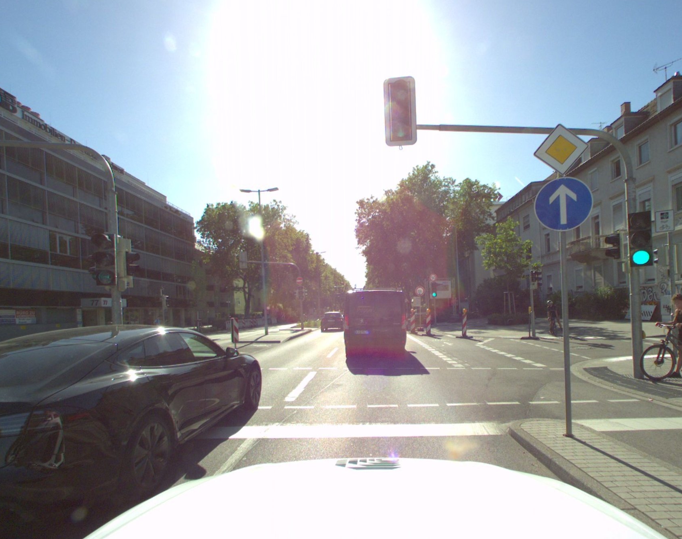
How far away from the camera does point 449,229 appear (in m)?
51.5

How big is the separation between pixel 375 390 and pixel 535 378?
3.69 metres

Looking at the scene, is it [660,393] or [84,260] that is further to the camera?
[84,260]

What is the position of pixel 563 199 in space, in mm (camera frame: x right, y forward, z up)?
(2493, 4314, 765)

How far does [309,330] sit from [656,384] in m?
23.2

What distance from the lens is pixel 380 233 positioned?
48.0 m

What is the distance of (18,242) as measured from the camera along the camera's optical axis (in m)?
31.8

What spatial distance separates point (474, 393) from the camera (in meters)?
6.77

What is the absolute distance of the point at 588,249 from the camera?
29180 mm

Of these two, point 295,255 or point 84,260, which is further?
point 295,255

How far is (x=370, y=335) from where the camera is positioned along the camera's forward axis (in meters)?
12.1

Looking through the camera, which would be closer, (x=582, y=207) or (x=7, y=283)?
(x=582, y=207)

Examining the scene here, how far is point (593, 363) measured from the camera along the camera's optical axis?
9952mm

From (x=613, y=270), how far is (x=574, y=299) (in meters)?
3.80

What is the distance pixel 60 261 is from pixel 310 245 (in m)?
49.1

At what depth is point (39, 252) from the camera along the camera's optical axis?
33806 millimetres

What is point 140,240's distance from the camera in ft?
160

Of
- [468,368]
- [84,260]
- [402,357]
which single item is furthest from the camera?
[84,260]

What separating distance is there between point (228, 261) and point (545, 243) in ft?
130

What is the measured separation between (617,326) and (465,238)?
29.5 meters

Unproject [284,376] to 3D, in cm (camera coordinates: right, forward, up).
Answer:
(-133, 923, -254)

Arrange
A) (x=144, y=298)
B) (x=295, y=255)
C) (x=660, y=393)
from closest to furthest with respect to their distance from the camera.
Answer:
(x=660, y=393)
(x=144, y=298)
(x=295, y=255)

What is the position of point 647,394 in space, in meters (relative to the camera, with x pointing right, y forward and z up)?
(5.34, 6.30, -2.13)
